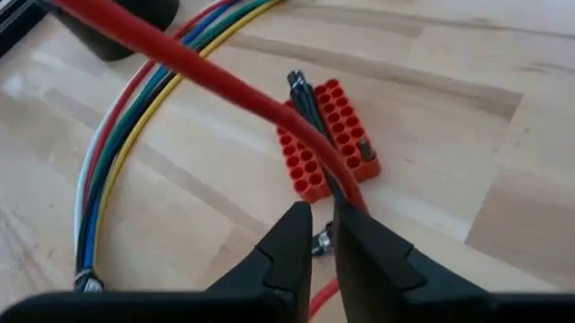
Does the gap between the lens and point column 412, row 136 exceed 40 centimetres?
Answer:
No.
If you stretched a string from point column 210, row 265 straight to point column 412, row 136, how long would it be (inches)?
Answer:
Somewhere around 5.2 inches.
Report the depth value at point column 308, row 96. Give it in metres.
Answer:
Point column 308, row 96 sits about 0.205 metres away.
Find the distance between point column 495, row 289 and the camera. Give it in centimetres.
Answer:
Roughly 14.7 centimetres from the viewpoint.
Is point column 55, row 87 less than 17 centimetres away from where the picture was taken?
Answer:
No.
